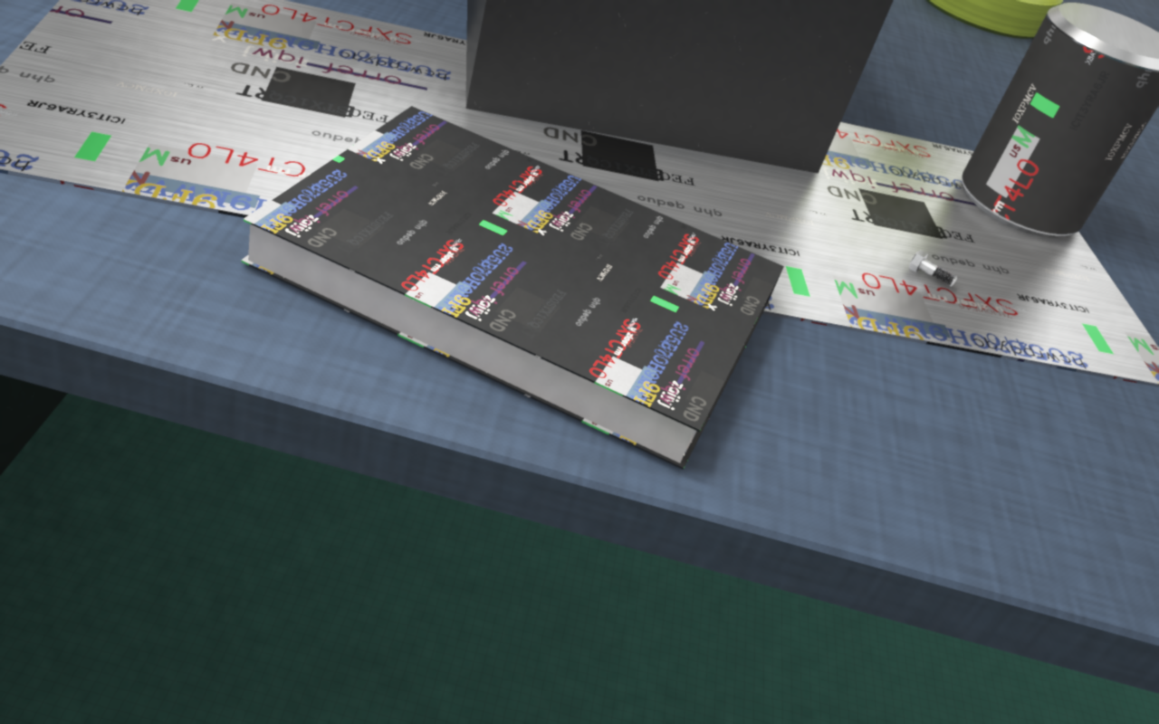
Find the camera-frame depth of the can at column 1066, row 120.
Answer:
Approximately 57.1 centimeters.
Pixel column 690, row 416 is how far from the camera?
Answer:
Approximately 38.7 centimeters.
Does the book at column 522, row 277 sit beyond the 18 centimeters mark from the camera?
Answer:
Yes.
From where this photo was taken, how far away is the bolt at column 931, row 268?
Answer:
Approximately 54.3 centimeters.
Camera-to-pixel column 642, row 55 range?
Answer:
Approximately 55.5 centimeters.
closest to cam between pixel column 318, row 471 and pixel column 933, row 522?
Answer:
Pixel column 933, row 522.
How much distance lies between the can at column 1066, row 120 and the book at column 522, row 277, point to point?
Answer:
Approximately 32.8 centimeters.
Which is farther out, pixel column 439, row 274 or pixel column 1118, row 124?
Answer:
Pixel column 1118, row 124.
